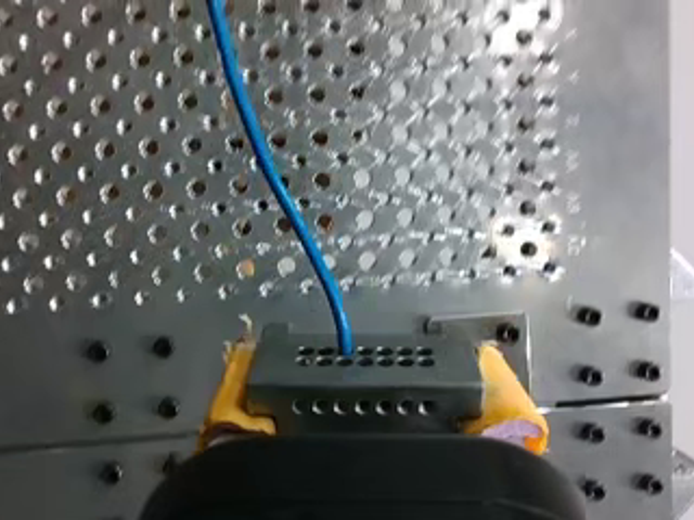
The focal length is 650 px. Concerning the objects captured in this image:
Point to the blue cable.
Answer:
(272, 172)

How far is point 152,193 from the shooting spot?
12.45 inches

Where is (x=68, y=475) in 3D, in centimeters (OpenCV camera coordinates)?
(-13.7, 10.6, 32.2)

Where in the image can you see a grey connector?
(365, 365)

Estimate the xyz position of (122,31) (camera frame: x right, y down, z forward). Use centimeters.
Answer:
(-10.3, -10.5, 30.5)

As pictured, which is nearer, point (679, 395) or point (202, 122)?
point (202, 122)

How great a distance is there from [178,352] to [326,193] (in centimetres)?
10.6

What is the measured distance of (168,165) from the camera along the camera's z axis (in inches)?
12.31

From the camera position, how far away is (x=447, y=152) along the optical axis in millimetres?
317

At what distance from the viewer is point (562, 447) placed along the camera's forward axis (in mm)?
332

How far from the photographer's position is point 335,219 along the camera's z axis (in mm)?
317

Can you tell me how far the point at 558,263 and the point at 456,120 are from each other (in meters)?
0.087

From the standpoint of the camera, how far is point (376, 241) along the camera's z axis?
0.319 meters

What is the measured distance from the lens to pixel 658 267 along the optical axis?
1.072 feet

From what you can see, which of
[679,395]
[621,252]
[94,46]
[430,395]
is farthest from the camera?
[679,395]

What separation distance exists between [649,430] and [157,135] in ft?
0.930

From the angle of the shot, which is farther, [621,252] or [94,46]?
[621,252]

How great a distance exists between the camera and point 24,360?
12.45 inches

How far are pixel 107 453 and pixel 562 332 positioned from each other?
235 mm
